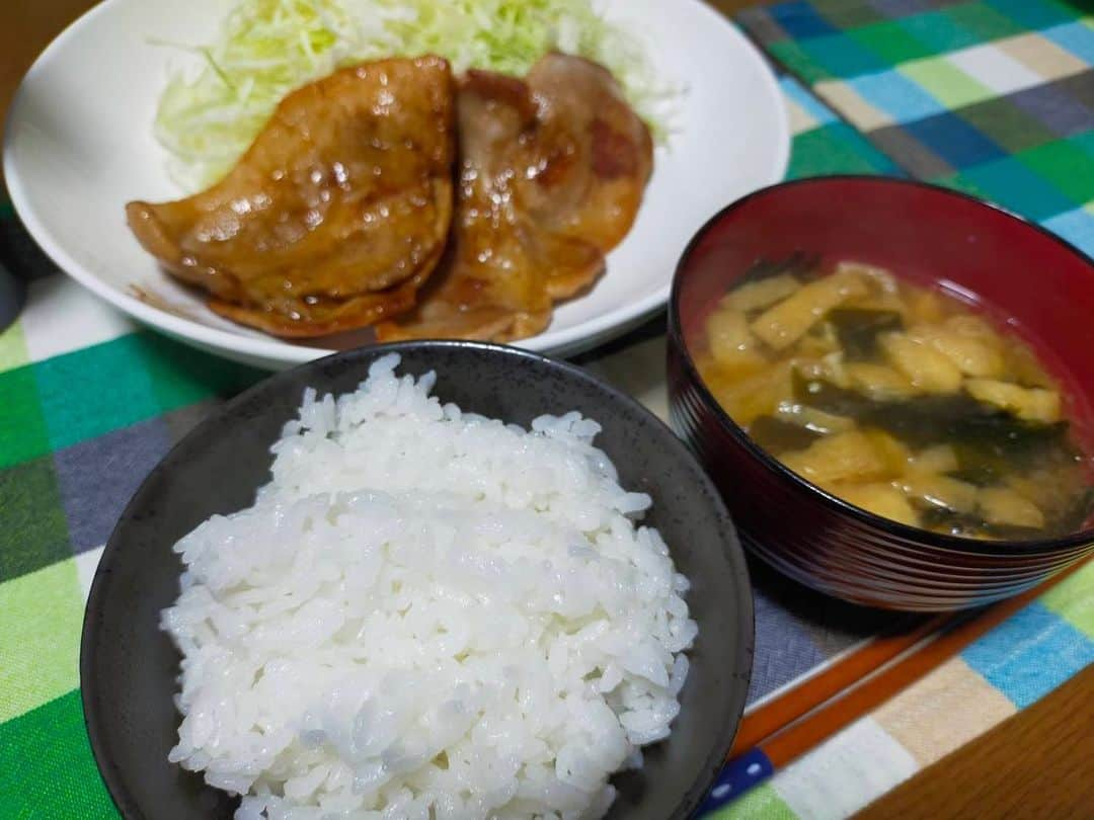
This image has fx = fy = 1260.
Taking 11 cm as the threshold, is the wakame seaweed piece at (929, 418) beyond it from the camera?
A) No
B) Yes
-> B
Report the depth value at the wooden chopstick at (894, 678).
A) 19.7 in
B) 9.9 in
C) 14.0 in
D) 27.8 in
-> B
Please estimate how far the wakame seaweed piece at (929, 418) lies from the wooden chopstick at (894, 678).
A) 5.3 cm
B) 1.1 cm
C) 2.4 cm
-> A
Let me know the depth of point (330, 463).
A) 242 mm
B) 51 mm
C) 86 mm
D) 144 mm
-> A
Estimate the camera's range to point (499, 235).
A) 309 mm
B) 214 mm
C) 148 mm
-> A
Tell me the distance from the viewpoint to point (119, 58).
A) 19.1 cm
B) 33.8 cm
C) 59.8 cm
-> B
